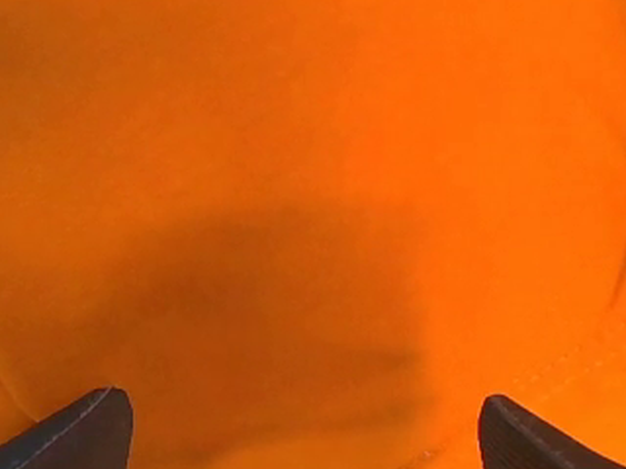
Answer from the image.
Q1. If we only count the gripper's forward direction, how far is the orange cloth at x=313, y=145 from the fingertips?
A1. The axial distance from the jaws to the orange cloth at x=313, y=145 is 40 millimetres.

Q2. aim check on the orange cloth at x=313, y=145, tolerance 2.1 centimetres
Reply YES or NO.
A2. NO

